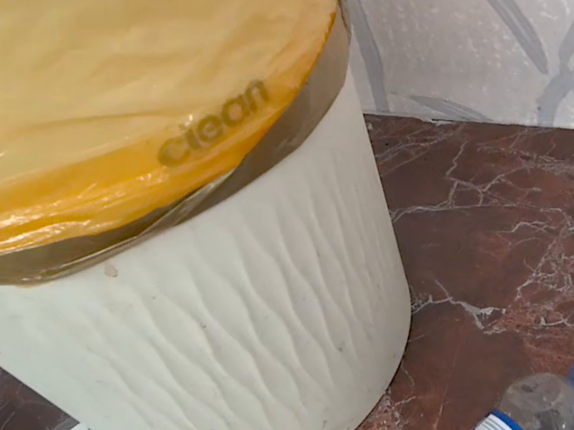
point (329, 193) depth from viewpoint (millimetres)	291
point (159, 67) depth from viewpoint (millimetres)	212
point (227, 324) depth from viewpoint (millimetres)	285
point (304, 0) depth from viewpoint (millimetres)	249
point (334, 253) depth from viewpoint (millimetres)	306
